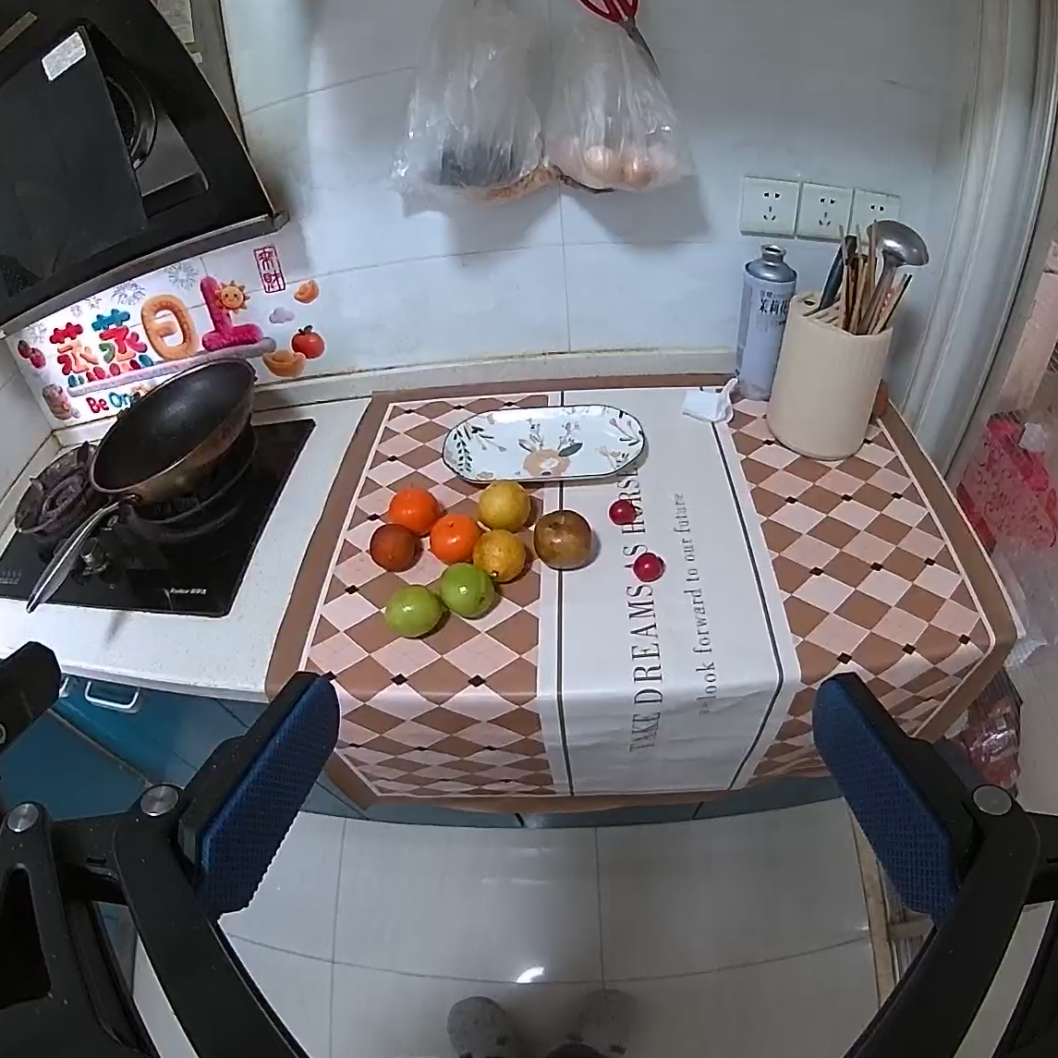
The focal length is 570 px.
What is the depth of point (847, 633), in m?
0.56
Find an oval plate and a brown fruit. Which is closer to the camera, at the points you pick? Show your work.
Oval plate: pixel (587, 442), depth ≈ 80.1 cm
Brown fruit: pixel (561, 538), depth ≈ 61.9 cm
Depths: 61.9 < 80.1
Answer: brown fruit
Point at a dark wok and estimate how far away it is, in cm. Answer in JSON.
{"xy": [171, 438], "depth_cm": 76.6}
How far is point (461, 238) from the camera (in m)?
0.76
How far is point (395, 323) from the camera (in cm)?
85.8
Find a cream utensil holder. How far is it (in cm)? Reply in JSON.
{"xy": [828, 375], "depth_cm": 67.6}
